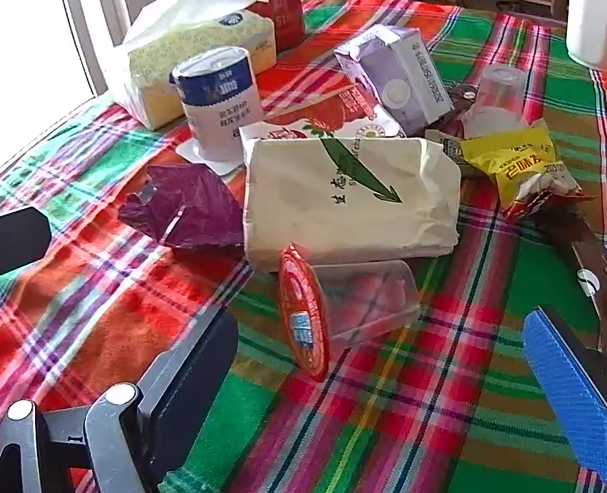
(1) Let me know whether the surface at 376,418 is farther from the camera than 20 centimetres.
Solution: No.
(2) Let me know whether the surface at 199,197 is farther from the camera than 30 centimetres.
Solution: No.
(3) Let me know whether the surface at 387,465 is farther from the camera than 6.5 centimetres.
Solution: Yes.
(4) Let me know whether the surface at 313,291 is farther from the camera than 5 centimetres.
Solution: Yes.
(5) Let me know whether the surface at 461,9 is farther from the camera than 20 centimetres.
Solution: Yes.
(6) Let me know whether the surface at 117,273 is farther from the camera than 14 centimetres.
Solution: Yes.
